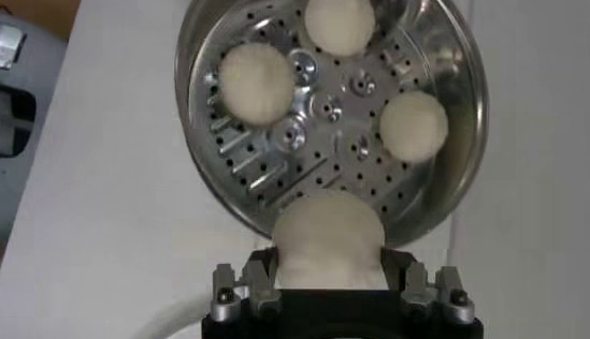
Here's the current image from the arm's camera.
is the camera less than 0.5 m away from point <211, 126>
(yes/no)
Yes.
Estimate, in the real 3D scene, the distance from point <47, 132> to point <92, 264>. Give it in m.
approx 0.17 m
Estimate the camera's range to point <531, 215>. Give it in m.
Somewhere near 0.57 m.
